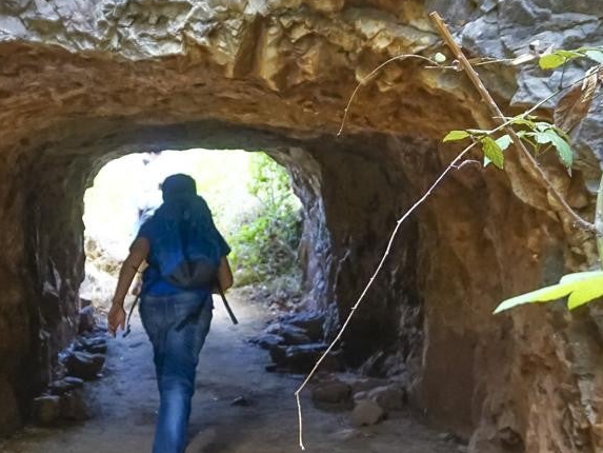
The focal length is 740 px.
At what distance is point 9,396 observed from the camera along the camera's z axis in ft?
13.6

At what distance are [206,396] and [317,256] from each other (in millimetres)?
2748

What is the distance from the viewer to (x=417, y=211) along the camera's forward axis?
447cm

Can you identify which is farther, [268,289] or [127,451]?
[268,289]

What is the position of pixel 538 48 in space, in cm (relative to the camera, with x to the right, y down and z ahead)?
(51, -39, 174)

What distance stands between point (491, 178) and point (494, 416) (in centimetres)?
120

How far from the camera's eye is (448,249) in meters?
4.10

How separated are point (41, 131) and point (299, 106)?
1.63 metres

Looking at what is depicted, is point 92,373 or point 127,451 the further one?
point 92,373

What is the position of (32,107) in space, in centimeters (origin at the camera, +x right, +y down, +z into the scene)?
(-121, -53, 324)

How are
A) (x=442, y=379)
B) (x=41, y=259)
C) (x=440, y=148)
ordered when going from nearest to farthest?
1. (x=440, y=148)
2. (x=442, y=379)
3. (x=41, y=259)

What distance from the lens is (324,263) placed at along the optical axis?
280 inches

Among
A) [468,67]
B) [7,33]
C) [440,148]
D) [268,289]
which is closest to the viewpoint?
[468,67]

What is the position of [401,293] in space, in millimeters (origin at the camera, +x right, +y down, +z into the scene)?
(674, 465, 5205)

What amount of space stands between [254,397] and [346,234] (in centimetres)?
167

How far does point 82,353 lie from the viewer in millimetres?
5801

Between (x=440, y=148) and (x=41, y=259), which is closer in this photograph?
(x=440, y=148)

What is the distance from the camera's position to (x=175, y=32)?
2528 mm

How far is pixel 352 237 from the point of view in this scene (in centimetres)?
605

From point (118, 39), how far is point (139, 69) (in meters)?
0.20

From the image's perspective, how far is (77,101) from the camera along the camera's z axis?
3237mm

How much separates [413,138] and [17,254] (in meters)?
2.53

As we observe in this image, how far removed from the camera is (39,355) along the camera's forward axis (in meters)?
4.80
